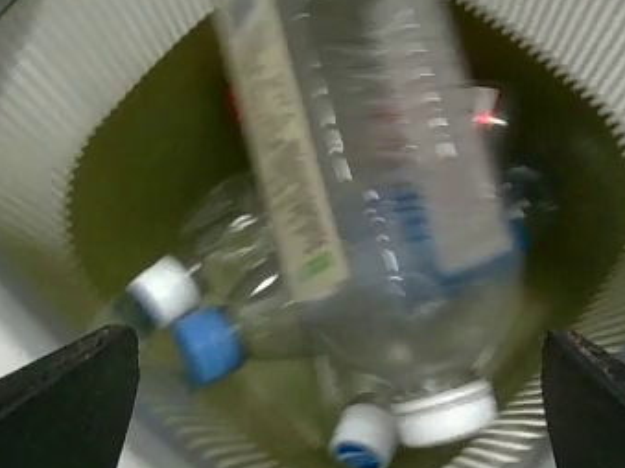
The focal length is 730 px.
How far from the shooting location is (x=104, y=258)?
35.2 centimetres

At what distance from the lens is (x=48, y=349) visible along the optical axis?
225mm

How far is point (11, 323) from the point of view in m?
0.228

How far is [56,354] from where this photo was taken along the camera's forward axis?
12.7 centimetres

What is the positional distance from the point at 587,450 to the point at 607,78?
21.8cm

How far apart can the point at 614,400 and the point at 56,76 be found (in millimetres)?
270

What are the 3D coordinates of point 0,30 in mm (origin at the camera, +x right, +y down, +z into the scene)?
(-113, -74, 273)

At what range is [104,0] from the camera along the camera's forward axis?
1.004ft

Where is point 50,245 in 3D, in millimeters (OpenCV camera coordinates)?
(-107, 5, 305)

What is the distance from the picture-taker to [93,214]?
34.5cm

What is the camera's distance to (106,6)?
0.309m

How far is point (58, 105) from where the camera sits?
316 mm

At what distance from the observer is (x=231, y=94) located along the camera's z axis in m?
0.395

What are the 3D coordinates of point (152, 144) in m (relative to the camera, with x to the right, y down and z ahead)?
(-0.080, -0.045, 0.373)
